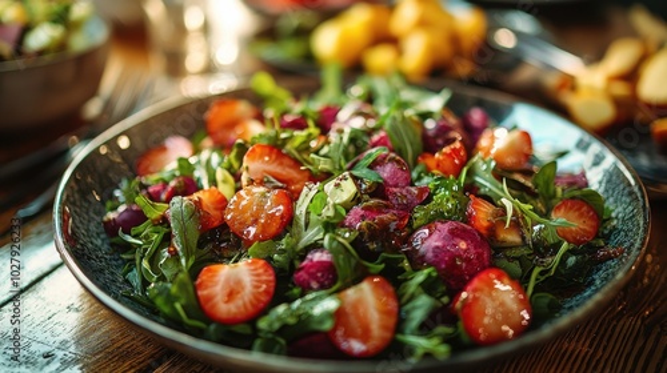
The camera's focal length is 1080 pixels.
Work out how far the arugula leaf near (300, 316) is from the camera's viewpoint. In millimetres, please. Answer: 417 millimetres.
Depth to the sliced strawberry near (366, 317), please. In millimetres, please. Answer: 412 millimetres.
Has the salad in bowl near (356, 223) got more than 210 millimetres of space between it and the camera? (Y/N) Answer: Y.
